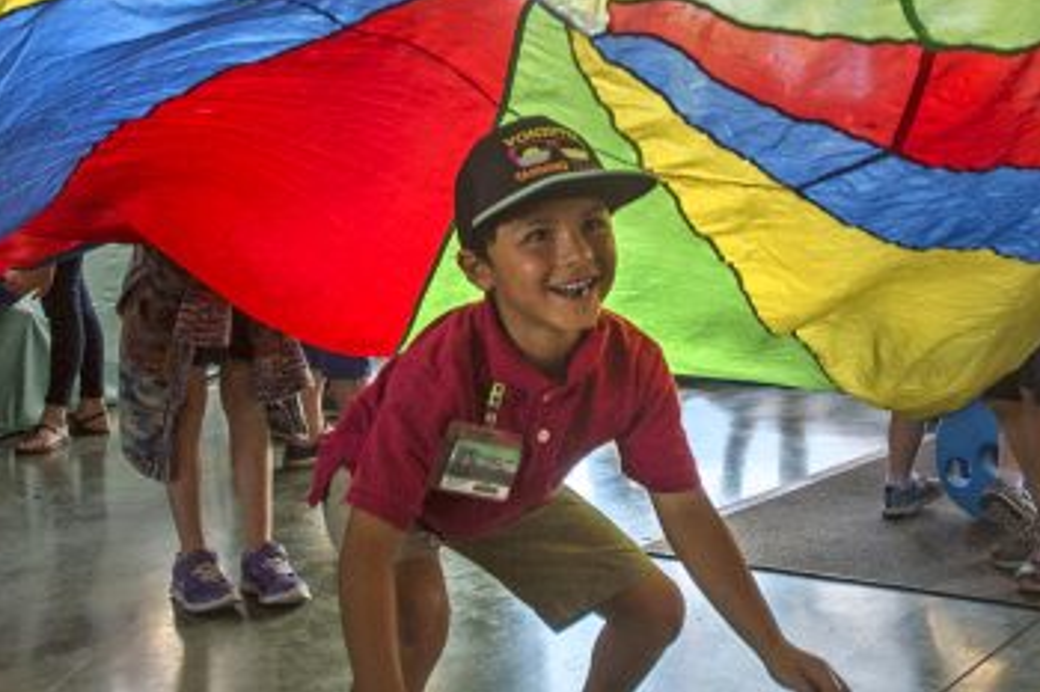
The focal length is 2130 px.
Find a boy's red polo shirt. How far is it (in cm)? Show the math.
Location: (527, 414)
Edges: (319, 446), (676, 399)
Size in pixels = sqrt((676 - 319)^2 + (446 - 399)^2) = 360 px
True size ≈ 40.8 cm
Depth = focal length * true size / size in pixels = 2130 * 40.8 / 360 = 241.4 cm
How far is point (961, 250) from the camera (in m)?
2.794
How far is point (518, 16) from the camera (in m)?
2.801
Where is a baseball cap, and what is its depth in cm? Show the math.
Location: (533, 173)
Edges: (456, 185), (652, 173)
Size in pixels = sqrt((652 - 456)^2 + (185 - 173)^2) = 196 px
True size ≈ 21.6 cm
Depth = focal length * true size / size in pixels = 2130 * 21.6 / 196 = 234.7 cm
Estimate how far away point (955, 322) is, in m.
2.918
